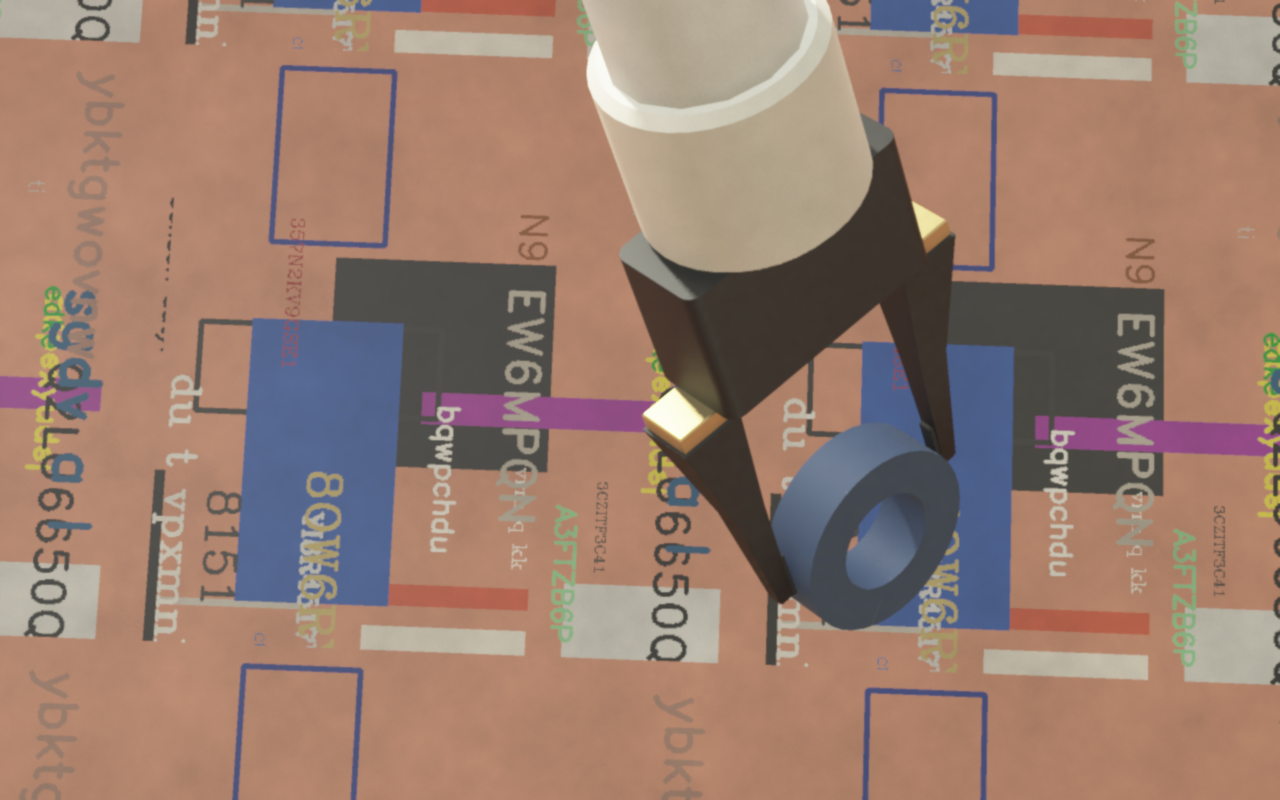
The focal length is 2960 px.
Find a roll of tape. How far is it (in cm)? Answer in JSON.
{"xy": [891, 541], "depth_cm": 89.2}
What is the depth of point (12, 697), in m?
1.734
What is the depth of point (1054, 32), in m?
1.815
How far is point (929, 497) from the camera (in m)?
0.878
